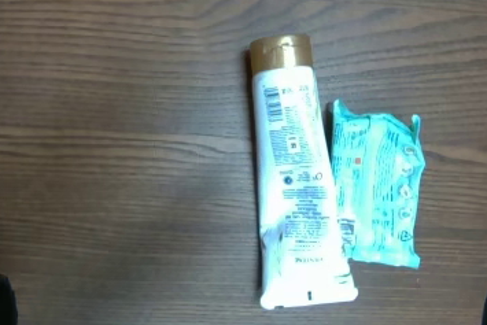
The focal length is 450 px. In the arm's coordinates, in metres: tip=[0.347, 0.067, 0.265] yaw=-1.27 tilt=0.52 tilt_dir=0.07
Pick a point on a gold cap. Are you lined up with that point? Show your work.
Gold cap: at (284, 51)
Going straight down, the gripper lands at: (196, 199)
Offset right in the picture ≈ 0.062 m
Offset up in the picture ≈ 0.114 m
Picture right, in the arm's axes = (cos(yaw), sin(yaw)) = (cos(-1.27), sin(-1.27)) = (0.296, -0.955)
Picture up, in the arm's axes = (-sin(yaw), cos(yaw)) = (0.955, 0.296)
Move = offset right * picture right + offset up * picture up = 0.062 * (0.296, -0.955) + 0.114 * (0.955, 0.296) = (0.127, -0.025) m
Target = tip + move = (0.347, 0.067) + (0.127, -0.025) = (0.474, 0.042) m
Distance to move = sqrt(0.127^2 + (-0.025)^2) = 0.129 m
Lined up (within 0.02 m)? 0.129 >= 0.02, so no
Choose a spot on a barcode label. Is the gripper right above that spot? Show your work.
Barcode label: at (272, 93)
Going straight down, the gripper lands at: (196, 199)
Offset right in the picture ≈ 0.054 m
Offset up in the picture ≈ 0.082 m
Picture right, in the arm's axes = (cos(yaw), sin(yaw)) = (cos(-1.27), sin(-1.27)) = (0.296, -0.955)
Picture up, in the arm's axes = (-sin(yaw), cos(yaw)) = (0.955, 0.296)
Move = offset right * picture right + offset up * picture up = 0.054 * (0.296, -0.955) + 0.082 * (0.955, 0.296) = (0.094, -0.027) m
Target = tip + move = (0.347, 0.067) + (0.094, -0.027) = (0.441, 0.040) m
Distance to move = sqrt(0.094^2 + (-0.027)^2) = 0.098 m
Lined up (within 0.02 m)? 0.098 >= 0.02, so no
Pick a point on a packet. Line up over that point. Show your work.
Packet: at (379, 163)
Going straight down, the gripper lands at: (196, 199)
Offset right in the picture ≈ 0.145 m
Offset up in the picture ≈ 0.031 m
Picture right, in the arm's axes = (cos(yaw), sin(yaw)) = (cos(-1.27), sin(-1.27)) = (0.296, -0.955)
Picture up, in the arm's axes = (-sin(yaw), cos(yaw)) = (0.955, 0.296)
Move = offset right * picture right + offset up * picture up = 0.145 * (0.296, -0.955) + 0.031 * (0.955, 0.296) = (0.073, -0.129) m
Target = tip + move = (0.347, 0.067) + (0.073, -0.129) = (0.420, -0.062) m
Distance to move = sqrt(0.073^2 + (-0.129)^2) = 0.148 m
Lined up before moving (within 0.02 m)? 0.148 >= 0.02, so no
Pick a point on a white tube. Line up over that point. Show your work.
White tube: at (305, 269)
Going straight down, the gripper lands at: (196, 199)
Offset right in the picture ≈ 0.083 m
Offset up in the picture ≈ -0.051 m
Picture right, in the arm's axes = (cos(yaw), sin(yaw)) = (cos(-1.27), sin(-1.27)) = (0.296, -0.955)
Picture up, in the arm's axes = (-sin(yaw), cos(yaw)) = (0.955, 0.296)
Move = offset right * picture right + offset up * picture up = 0.083 * (0.296, -0.955) + (-0.051) * (0.955, 0.296) = (-0.024, -0.094) m
Target = tip + move = (0.347, 0.067) + (-0.024, -0.094) = (0.323, -0.027) m
Distance to move = sqrt((-0.024)^2 + (-0.094)^2) = 0.097 m
Lined up before moving (within 0.02 m)? 0.097 >= 0.02, so no
